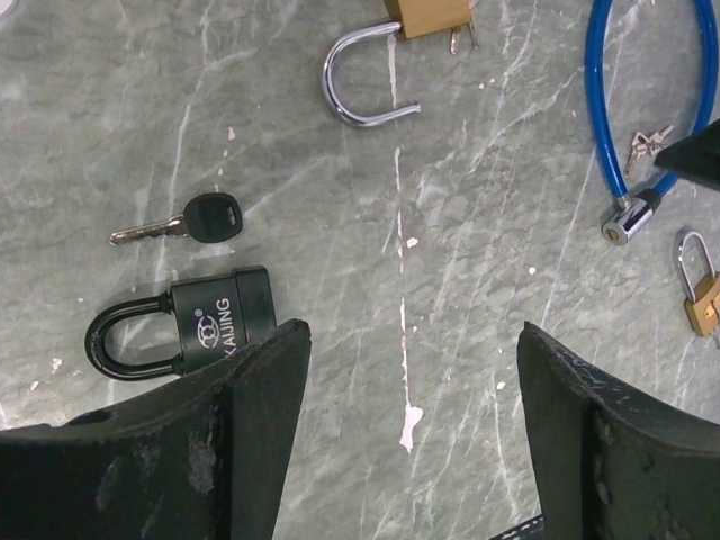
Quick one: in the image, is the black-headed key at [187, 221] down or up from the black padlock at [199, 326]? up
Which sideways direction should the gripper take to stay clear of the black-headed key at [187, 221]? right
For horizontal centring in the photo, must the black padlock at [199, 326] travel left or right? right
